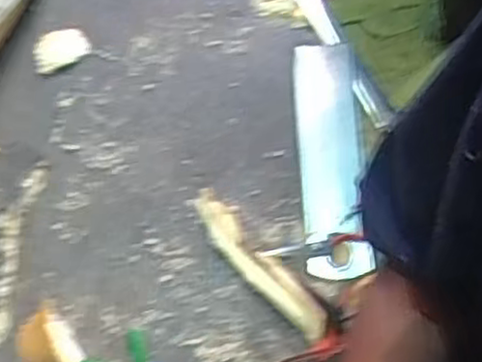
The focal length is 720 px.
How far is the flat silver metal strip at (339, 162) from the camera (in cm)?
90.4
